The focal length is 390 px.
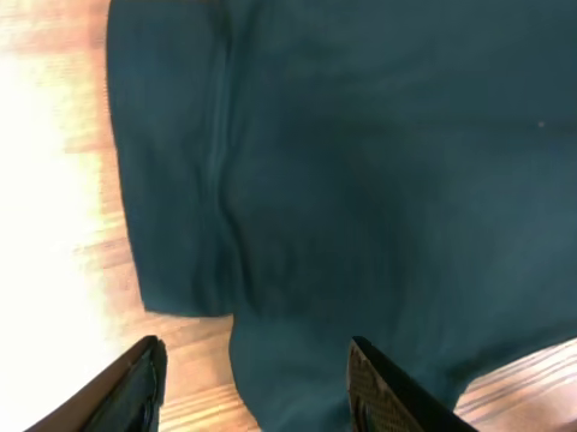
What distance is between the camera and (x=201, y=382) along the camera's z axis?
261mm

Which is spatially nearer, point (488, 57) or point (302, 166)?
point (302, 166)

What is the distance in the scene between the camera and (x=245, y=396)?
27.2 centimetres

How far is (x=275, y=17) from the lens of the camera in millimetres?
230

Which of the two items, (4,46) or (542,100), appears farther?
(542,100)

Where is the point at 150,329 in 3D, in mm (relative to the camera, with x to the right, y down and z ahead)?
(-86, 71, 238)

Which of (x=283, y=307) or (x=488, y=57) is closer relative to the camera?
(x=283, y=307)

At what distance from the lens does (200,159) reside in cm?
22.9

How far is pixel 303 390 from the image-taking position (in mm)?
294

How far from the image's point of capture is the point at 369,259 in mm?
298

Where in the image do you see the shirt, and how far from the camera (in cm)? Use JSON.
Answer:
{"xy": [378, 180], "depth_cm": 28.6}

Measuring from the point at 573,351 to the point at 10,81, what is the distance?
0.56 m

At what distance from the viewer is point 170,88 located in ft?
0.70

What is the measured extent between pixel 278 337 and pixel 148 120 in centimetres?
16.9

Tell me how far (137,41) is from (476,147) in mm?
259

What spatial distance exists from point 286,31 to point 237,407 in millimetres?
255

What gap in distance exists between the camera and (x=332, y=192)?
10.70 inches

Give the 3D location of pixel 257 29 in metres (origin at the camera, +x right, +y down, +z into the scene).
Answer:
(-0.018, -0.109, 0.227)
